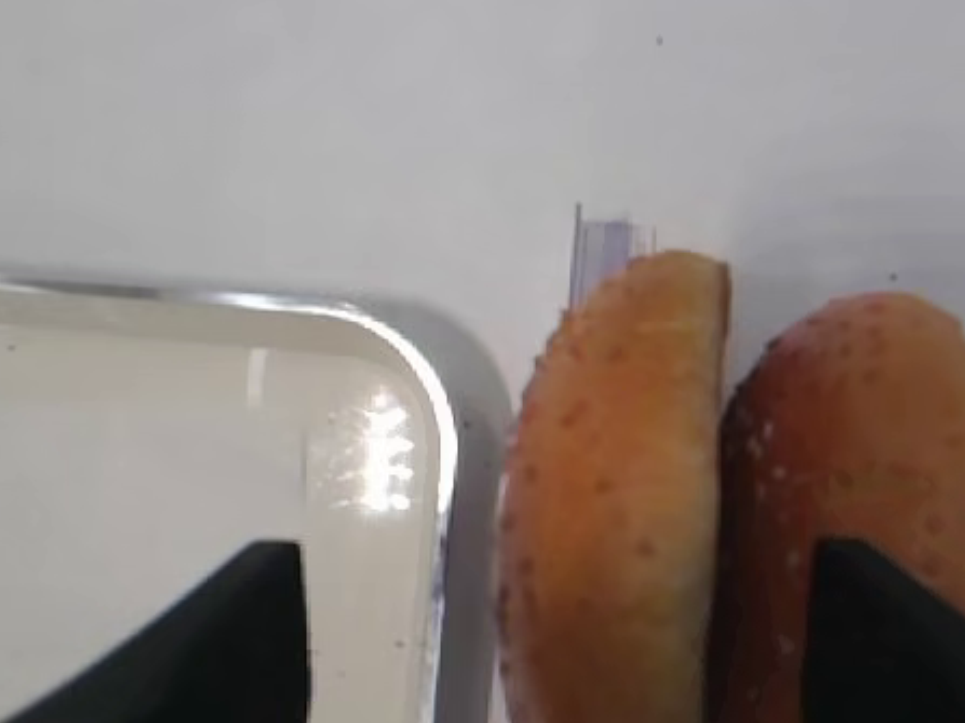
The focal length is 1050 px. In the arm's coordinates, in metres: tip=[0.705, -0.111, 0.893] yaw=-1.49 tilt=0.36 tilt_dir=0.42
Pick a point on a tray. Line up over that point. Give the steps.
Tray: pixel (80, 445)
Going straight down, the gripper lands at: (555, 607)
Error right in the image ≈ -0.117 m
Error up in the image ≈ 0.007 m
Image right, in the arm's axes = (cos(yaw), sin(yaw)) = (cos(-1.49), sin(-1.49)) = (0.081, -0.997)
Image up, in the arm's axes = (-sin(yaw), cos(yaw)) = (0.997, 0.081)
Move = error right × image right + error up × image up = -0.117 × (0.081, -0.997) + 0.007 × (0.997, 0.081) = (-0.002, 0.117) m
Goal = tip + move = (0.705, -0.111) + (-0.002, 0.117) = (0.703, 0.006) m
Distance to move = √((-0.002)² + 0.117²) = 0.117 m
Already lined up (within 0.02 m)? 0.117 ≥ 0.02, so no
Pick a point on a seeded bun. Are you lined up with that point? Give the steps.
Seeded bun: pixel (871, 430)
Going straight down, the gripper lands at: (555, 607)
Error right in the image ≈ 0.039 m
Error up in the image ≈ 0.020 m
Image right, in the arm's axes = (cos(yaw), sin(yaw)) = (cos(-1.49), sin(-1.49)) = (0.081, -0.997)
Image up, in the arm's axes = (-sin(yaw), cos(yaw)) = (0.997, 0.081)
Move = error right × image right + error up × image up = 0.039 × (0.081, -0.997) + 0.020 × (0.997, 0.081) = (0.023, -0.037) m
Goal = tip + move = (0.705, -0.111) + (0.023, -0.037) = (0.728, -0.148) m
Distance to move = √(0.023² + (-0.037)²) = 0.044 m
Lined up (within 0.02 m)? 0.044 ≥ 0.02, so no
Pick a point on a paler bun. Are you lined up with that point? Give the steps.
Paler bun: pixel (607, 510)
Going straight down, the gripper lands at: (555, 607)
Error right in the image ≈ 0.006 m
Error up in the image ≈ 0.012 m
Image right, in the arm's axes = (cos(yaw), sin(yaw)) = (cos(-1.49), sin(-1.49)) = (0.081, -0.997)
Image up, in the arm's axes = (-sin(yaw), cos(yaw)) = (0.997, 0.081)
Move = error right × image right + error up × image up = 0.006 × (0.081, -0.997) + 0.012 × (0.997, 0.081) = (0.012, -0.005) m
Goal = tip + move = (0.705, -0.111) + (0.012, -0.005) = (0.717, -0.116) m
Distance to move = √(0.012² + (-0.005)²) = 0.013 m
Lined up (within 0.02 m)? 0.013 < 0.02, so yes
